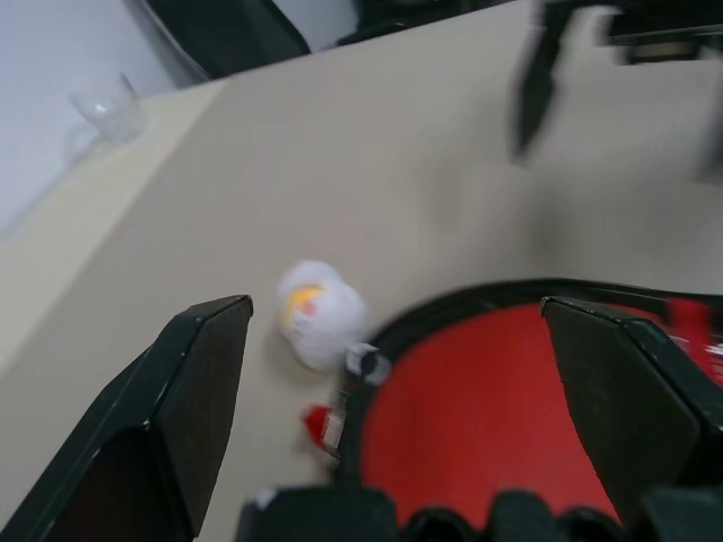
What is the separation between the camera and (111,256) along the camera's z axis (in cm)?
44.4

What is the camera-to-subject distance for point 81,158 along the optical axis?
68.6 cm

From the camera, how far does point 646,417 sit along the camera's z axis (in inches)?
2.66

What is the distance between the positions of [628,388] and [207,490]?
0.231ft

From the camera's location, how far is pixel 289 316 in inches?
10.63

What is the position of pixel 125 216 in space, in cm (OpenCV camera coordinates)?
(-26.4, -6.5, 49.8)

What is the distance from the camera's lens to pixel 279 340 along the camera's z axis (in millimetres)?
283

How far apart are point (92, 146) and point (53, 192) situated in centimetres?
12.4

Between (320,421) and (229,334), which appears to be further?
(320,421)

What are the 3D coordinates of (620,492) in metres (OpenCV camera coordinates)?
(0.043, 0.036, 0.073)

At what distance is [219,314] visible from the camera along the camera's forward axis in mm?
81

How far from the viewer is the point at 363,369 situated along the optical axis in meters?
0.24

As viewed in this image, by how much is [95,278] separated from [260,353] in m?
0.24

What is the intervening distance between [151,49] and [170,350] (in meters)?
0.93

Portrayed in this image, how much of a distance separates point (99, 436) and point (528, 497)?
55mm

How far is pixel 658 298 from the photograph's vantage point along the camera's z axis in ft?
0.71

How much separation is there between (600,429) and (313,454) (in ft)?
0.56

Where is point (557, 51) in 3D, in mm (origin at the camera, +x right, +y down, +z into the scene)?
(96, -109, 217)

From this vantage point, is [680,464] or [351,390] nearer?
[680,464]

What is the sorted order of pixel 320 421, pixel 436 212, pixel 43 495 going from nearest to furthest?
pixel 43 495, pixel 320 421, pixel 436 212

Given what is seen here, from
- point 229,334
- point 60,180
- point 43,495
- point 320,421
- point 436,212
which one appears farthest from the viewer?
point 60,180

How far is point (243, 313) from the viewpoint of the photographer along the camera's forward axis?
0.317 ft

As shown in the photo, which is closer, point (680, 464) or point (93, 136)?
point (680, 464)
